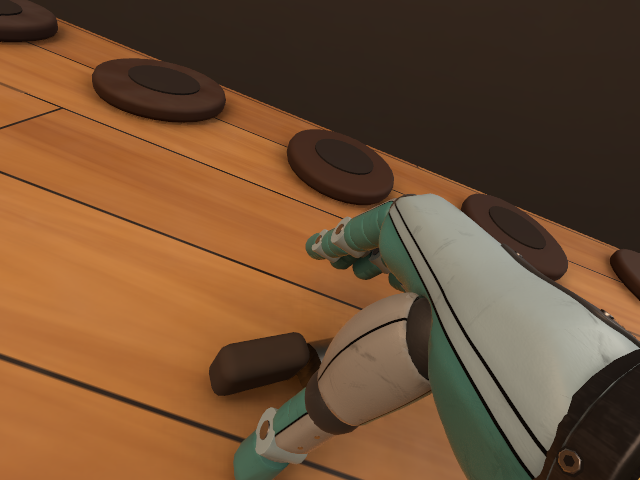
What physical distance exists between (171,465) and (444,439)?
0.140 metres

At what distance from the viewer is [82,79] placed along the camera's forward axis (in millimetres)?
386

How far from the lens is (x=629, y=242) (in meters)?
0.785

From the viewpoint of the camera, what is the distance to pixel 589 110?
25.96 inches

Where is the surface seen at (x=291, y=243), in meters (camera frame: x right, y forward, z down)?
(-0.023, 0.289, 0.003)

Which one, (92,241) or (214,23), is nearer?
(92,241)

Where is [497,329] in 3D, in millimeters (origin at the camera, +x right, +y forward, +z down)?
(37, 75, 19)

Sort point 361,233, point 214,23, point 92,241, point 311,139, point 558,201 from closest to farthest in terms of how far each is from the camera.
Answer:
point 361,233
point 92,241
point 311,139
point 214,23
point 558,201

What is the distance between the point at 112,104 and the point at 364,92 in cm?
47.8

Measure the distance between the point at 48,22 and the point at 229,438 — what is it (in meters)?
0.527

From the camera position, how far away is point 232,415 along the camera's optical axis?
0.171 metres

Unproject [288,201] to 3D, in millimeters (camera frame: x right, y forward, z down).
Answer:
(-29, 337, -36)

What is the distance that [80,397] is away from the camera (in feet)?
0.508

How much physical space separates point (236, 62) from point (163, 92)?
378 mm

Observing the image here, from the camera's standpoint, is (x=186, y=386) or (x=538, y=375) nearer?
(x=538, y=375)

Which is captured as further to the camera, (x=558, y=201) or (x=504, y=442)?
(x=558, y=201)

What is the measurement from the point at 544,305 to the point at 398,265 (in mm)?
48

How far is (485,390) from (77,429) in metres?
0.158

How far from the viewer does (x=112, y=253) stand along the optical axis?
220mm

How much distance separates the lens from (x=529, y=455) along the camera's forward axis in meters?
0.062

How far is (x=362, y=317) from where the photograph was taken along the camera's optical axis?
10.6 cm

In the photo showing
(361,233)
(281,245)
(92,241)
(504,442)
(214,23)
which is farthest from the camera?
(214,23)

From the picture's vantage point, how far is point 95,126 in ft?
1.062
